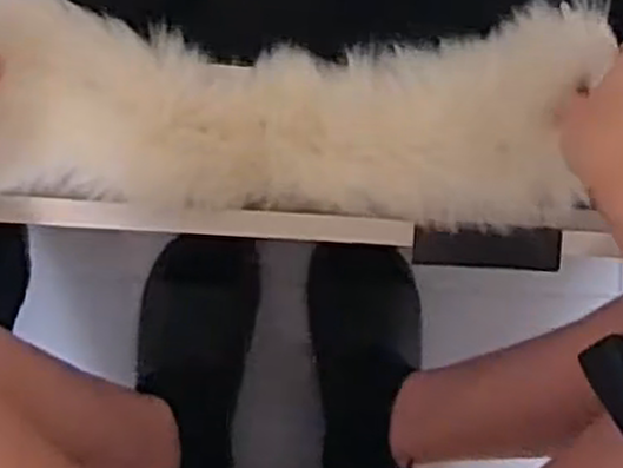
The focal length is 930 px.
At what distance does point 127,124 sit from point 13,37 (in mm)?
85

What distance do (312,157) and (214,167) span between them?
0.219 feet

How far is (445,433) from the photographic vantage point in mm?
700

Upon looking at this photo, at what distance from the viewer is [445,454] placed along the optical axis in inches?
27.46

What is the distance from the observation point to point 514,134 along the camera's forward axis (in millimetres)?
575

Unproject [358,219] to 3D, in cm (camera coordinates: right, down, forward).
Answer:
(3.3, -1.0, 64.9)

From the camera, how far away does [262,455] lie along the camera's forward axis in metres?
0.832

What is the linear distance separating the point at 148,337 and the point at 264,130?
289mm

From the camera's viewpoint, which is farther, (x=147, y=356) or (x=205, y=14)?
(x=147, y=356)

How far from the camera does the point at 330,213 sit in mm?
647

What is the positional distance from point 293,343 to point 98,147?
1.054 ft

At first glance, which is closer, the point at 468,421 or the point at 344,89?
the point at 344,89

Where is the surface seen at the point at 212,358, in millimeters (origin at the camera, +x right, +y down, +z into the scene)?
(-88, 111, 845)

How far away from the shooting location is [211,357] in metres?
0.845

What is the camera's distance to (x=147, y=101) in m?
0.589

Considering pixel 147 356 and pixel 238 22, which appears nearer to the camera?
pixel 238 22

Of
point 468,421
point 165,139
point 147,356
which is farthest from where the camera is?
point 147,356

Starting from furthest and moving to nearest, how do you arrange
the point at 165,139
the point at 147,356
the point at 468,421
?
the point at 147,356 > the point at 468,421 > the point at 165,139

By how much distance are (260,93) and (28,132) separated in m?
0.152

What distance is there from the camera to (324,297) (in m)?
0.860

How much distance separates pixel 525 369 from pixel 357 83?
0.802ft

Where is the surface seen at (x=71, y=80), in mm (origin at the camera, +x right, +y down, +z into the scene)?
(-148, -94, 578)

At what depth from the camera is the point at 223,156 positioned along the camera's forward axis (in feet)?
2.010
